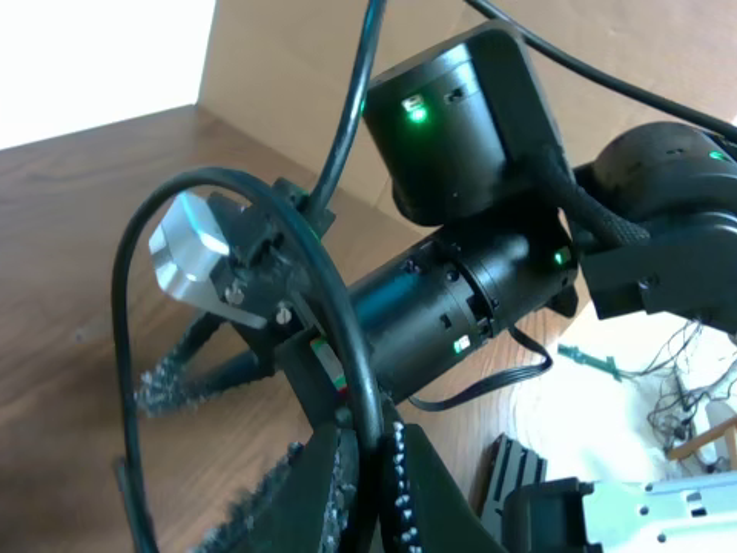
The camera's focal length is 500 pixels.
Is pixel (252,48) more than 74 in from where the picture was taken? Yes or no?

No

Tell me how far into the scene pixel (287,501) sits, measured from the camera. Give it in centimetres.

6.5 cm

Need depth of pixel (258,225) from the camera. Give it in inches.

6.4 in

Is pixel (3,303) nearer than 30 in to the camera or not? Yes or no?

Yes

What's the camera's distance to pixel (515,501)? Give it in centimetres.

36.6 cm

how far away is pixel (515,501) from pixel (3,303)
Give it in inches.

19.9 in

